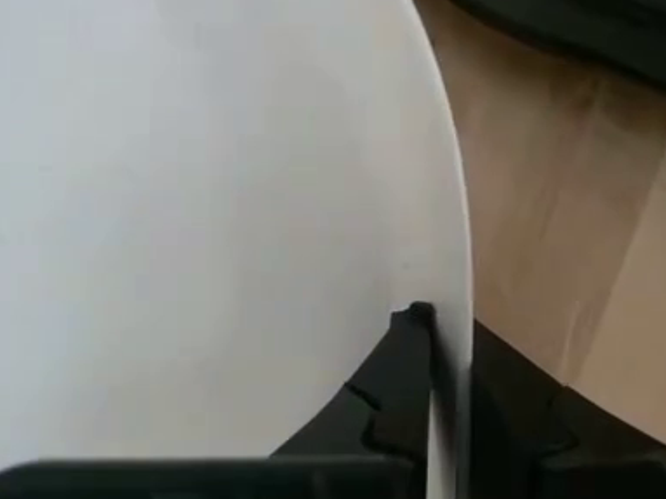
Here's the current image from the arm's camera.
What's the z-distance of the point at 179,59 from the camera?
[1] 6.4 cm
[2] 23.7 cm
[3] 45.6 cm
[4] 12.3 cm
4
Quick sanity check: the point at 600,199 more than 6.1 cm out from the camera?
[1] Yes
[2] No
1
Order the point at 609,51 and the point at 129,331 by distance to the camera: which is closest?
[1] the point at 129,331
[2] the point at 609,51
2
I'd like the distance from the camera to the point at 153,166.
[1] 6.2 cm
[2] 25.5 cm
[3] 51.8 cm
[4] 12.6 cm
4
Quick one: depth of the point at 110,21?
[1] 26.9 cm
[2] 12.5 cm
2
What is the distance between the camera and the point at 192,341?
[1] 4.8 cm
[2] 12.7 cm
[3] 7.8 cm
2
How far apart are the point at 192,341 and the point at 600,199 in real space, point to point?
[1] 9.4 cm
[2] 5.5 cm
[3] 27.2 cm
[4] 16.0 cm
1
